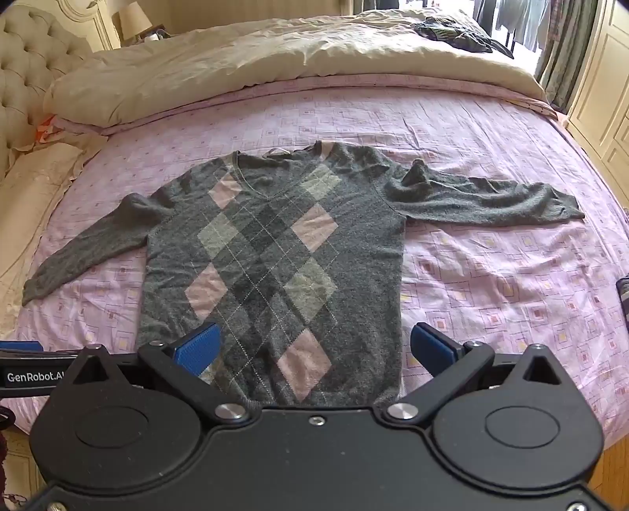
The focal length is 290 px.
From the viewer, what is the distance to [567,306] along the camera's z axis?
1.075 feet

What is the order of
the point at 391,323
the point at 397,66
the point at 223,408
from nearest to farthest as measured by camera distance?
the point at 223,408 < the point at 391,323 < the point at 397,66

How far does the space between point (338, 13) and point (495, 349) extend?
7.110 ft

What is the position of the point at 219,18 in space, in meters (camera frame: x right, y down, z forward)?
(-0.763, -1.833, 1.567)

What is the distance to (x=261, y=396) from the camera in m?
0.311

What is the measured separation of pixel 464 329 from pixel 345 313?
0.513 ft

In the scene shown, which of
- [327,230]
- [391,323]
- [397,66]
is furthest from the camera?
[397,66]

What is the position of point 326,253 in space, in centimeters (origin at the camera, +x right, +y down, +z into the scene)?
(0.9, -0.8, 40.4)

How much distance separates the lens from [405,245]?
0.409m

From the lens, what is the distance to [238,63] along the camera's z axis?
0.649m

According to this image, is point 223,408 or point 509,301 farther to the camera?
point 509,301

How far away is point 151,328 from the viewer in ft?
1.158

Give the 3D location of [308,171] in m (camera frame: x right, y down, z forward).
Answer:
(-0.019, -0.151, 0.494)

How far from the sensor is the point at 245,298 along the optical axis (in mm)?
372

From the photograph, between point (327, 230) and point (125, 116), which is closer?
point (327, 230)

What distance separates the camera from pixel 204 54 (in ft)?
2.424

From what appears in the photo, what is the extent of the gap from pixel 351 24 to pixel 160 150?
0.888 meters

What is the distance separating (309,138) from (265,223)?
0.752 feet

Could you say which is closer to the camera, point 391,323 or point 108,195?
point 391,323

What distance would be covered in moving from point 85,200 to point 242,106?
18.47 inches

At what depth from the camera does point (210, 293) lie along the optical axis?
380 mm

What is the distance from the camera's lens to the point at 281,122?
1.985ft

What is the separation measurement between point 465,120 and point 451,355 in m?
0.685
